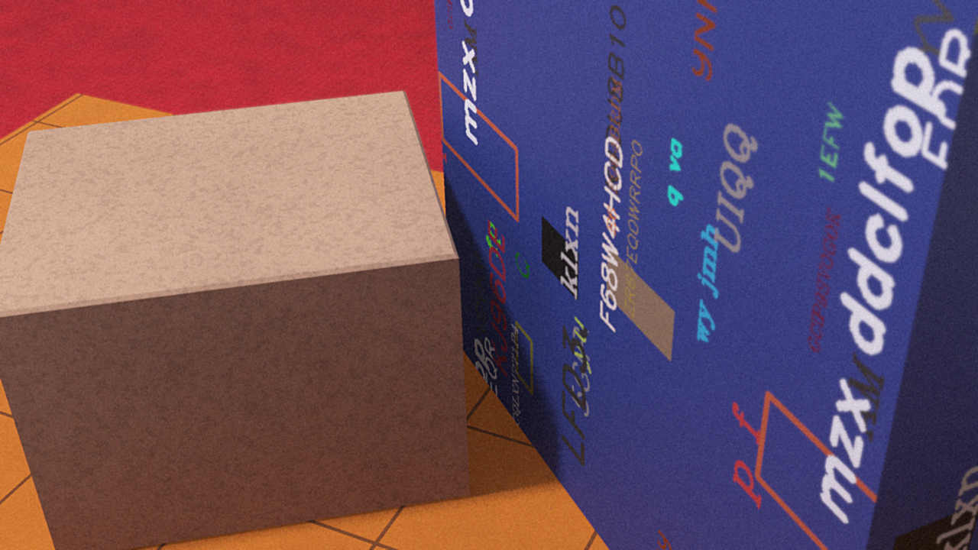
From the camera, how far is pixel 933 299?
15.5cm

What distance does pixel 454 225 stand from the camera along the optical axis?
31.2 cm

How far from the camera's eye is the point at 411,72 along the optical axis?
7.548 feet

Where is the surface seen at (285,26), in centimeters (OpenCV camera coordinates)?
(-41.3, -50.5, 249.7)

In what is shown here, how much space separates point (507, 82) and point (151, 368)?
94mm

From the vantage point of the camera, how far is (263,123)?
0.299 metres

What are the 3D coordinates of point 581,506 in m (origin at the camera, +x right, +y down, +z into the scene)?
(0.021, 0.053, 0.280)

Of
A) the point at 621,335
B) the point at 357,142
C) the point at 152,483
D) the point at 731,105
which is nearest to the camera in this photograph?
the point at 731,105

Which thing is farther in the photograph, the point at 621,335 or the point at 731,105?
the point at 621,335

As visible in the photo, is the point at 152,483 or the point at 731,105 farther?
the point at 152,483

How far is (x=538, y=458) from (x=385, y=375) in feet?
0.177

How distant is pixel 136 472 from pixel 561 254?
102 mm

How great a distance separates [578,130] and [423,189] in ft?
0.169

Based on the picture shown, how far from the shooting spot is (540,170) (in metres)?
0.252

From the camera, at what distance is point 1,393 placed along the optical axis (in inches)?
12.73

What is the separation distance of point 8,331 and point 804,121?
0.157 metres

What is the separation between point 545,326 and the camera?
27.2 centimetres

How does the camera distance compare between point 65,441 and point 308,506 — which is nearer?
point 65,441

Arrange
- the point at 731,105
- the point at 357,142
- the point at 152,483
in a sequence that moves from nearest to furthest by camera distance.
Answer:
the point at 731,105 < the point at 152,483 < the point at 357,142

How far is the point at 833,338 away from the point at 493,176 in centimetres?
12.0

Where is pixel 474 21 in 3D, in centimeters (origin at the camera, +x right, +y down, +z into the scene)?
(-0.3, -5.5, 26.5)

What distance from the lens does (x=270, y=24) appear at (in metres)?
2.505

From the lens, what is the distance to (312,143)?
0.290 meters
